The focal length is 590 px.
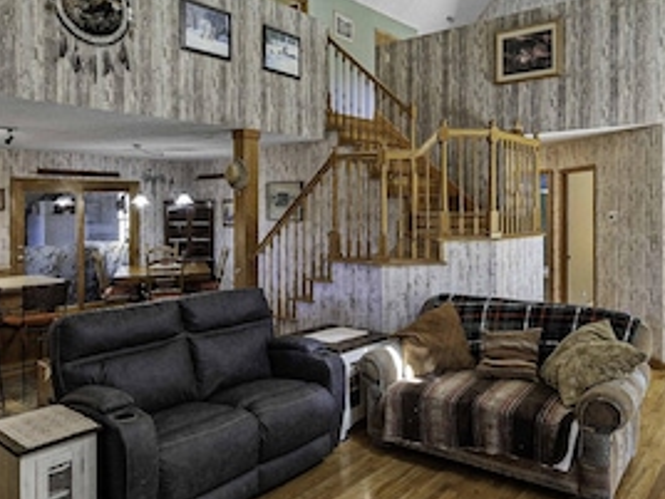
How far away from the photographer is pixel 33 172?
25.2 ft

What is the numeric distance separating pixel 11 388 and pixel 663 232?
6.04m

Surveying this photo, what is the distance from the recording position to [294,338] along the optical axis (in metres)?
4.08

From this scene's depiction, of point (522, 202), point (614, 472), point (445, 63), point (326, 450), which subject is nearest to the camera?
point (614, 472)

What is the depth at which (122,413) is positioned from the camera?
9.20 feet

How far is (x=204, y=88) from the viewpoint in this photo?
4.96m

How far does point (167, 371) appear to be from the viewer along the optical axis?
3400 mm

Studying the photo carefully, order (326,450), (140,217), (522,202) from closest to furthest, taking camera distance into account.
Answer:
(326,450) < (522,202) < (140,217)

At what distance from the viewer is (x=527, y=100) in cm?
633

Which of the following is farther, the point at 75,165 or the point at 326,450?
the point at 75,165

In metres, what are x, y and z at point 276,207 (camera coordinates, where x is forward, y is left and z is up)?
(7.25, 0.66, 0.55)

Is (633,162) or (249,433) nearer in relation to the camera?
(249,433)

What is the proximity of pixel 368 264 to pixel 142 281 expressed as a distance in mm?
3858

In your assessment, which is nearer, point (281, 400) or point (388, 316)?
point (281, 400)

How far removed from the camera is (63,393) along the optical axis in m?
3.10

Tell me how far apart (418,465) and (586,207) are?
4317 mm

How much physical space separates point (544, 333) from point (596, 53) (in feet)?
11.1

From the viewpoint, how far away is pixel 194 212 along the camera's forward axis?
972 centimetres

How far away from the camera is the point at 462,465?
368cm

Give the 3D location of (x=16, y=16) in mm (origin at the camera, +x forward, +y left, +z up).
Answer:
(3759, 2012, 1512)

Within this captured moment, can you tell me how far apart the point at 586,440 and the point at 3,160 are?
7.23m

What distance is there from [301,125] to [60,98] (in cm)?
247

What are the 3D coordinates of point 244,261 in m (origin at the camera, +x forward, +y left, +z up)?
(5.52, 0.79, -0.08)
